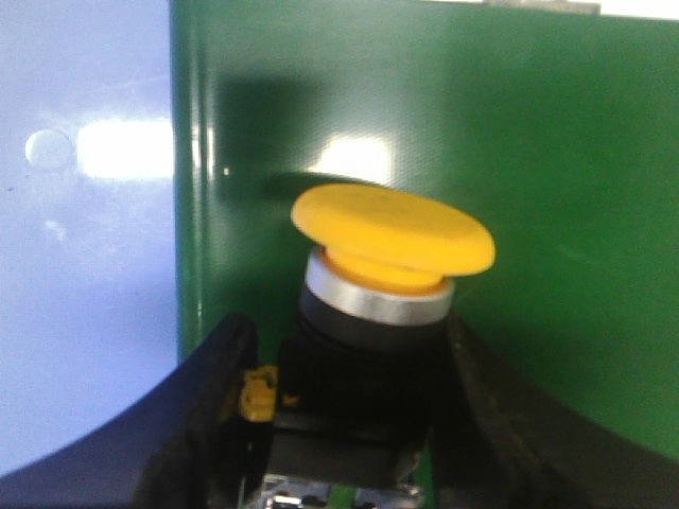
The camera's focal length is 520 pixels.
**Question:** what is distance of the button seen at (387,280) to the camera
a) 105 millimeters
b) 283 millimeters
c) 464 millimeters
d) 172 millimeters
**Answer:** a

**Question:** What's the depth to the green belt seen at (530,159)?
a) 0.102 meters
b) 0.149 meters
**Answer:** b

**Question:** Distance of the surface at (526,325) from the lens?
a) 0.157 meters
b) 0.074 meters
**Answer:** a

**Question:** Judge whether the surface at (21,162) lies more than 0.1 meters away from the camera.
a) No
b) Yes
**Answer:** b

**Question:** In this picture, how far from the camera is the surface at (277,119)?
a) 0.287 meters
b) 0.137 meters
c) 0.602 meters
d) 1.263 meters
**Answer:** b

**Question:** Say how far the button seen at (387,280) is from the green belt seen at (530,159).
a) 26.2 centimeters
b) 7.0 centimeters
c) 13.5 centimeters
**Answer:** b

